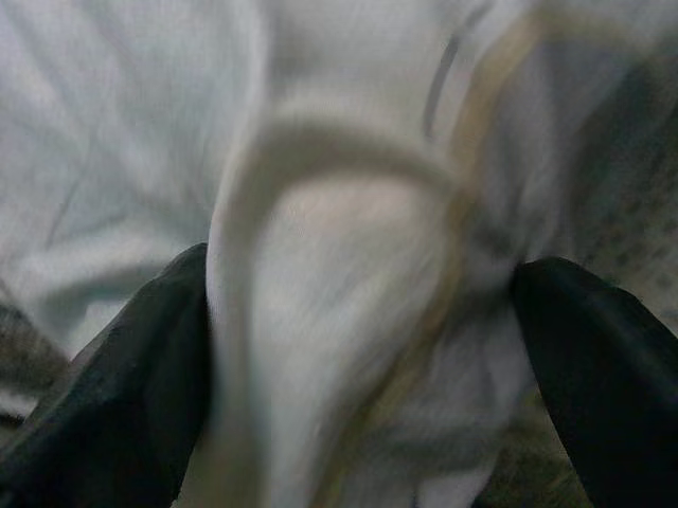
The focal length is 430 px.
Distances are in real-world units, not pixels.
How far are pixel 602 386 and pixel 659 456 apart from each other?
0.012m

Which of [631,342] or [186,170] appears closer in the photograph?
[631,342]

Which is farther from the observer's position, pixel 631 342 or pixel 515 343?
pixel 515 343

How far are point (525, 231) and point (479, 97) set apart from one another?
0.106ft

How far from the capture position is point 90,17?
82 mm

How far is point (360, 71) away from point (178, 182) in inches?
1.72

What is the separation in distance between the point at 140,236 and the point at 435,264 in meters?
0.065

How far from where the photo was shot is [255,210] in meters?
0.074

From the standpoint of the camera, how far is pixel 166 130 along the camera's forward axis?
0.087 m

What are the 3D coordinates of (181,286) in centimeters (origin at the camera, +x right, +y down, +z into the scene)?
(-2.5, 0.6, 6.9)

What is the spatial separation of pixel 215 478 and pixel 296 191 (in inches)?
2.00

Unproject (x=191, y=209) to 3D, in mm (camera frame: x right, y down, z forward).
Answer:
(-31, -9, 91)

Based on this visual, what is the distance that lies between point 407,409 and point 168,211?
0.066 m

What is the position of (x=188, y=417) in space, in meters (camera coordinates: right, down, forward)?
(-0.024, 0.027, 0.069)

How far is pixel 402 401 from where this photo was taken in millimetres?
88

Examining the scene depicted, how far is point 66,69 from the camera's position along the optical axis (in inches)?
3.45

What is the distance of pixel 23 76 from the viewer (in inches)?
3.42

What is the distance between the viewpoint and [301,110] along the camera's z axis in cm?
7.2

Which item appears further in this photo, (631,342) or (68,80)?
(68,80)

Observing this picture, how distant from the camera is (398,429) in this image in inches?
3.52

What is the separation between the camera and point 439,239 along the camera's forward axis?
7.7 centimetres
